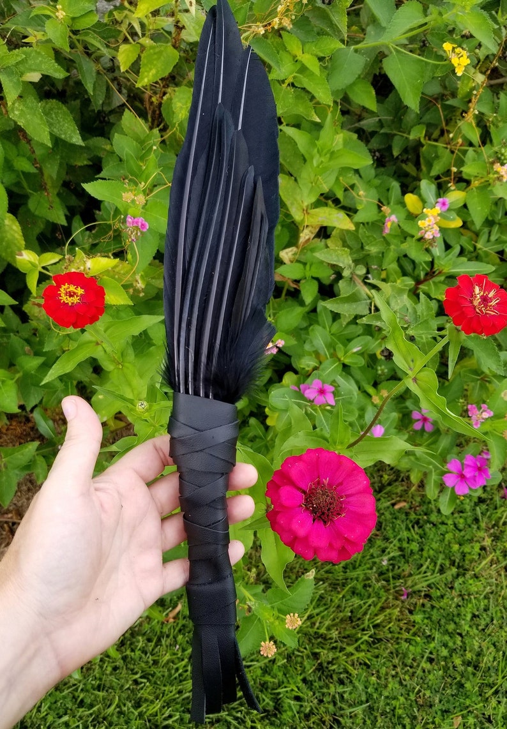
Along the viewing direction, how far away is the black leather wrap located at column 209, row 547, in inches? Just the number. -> 19.4
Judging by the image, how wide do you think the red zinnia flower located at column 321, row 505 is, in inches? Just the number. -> 3.1
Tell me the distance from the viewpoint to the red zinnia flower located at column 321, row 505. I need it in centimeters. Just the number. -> 46.8
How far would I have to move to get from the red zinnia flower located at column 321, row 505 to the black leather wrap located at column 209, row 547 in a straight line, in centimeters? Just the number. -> 8.8
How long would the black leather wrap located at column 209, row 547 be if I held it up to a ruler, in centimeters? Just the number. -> 22.4
